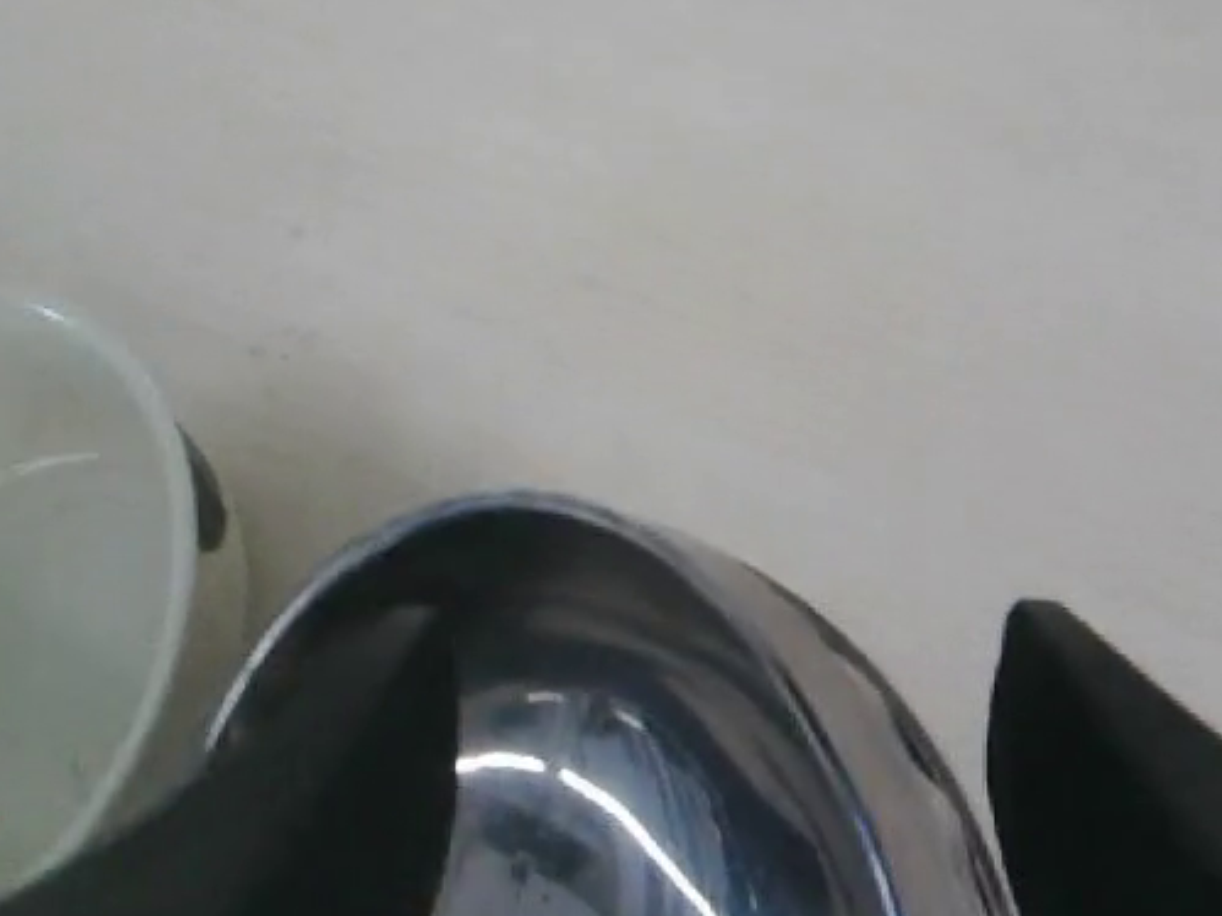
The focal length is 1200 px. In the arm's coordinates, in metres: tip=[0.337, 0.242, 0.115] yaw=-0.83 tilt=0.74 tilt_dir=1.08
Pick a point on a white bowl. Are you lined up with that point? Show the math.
White bowl: at (45, 615)
Going straight down, the gripper lands at: (881, 735)
Gap right in the image ≈ -0.192 m
Gap up in the image ≈ 0.026 m
Image right, in the arm's axes = (cos(yaw), sin(yaw)) = (cos(-0.83), sin(-0.83)) = (0.675, -0.738)
Image up, in the arm's axes = (-sin(yaw), cos(yaw)) = (0.738, 0.675)
Move = gap right × image right + gap up × image up = -0.192 × (0.675, -0.738) + 0.026 × (0.738, 0.675) = (-0.110, 0.159) m
Target = tip + move = (0.337, 0.242) + (-0.110, 0.159) = (0.227, 0.401) m
Length of the move = √((-0.110)² + 0.159²) = 0.193 m
Lined up (within 0.02 m)? 0.193 ≥ 0.02, so no
